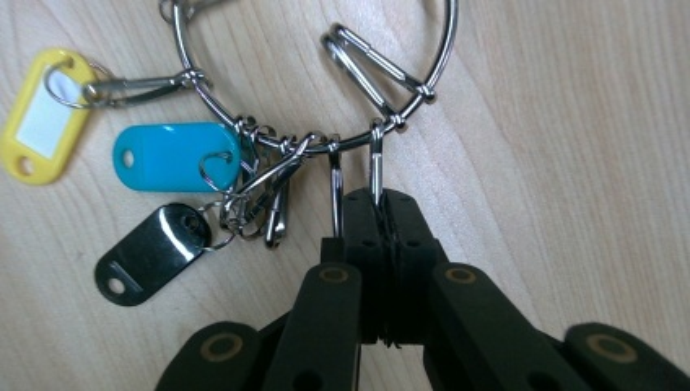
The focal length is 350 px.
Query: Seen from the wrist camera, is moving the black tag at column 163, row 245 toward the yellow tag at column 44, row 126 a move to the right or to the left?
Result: left
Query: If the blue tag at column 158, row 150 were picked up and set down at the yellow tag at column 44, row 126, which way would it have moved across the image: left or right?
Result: left
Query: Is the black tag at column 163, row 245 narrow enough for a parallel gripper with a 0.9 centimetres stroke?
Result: no
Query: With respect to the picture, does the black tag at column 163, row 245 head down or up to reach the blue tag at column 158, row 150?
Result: up
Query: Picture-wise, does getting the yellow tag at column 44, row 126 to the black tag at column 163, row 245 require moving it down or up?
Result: down
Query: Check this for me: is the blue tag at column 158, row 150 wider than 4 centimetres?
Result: no
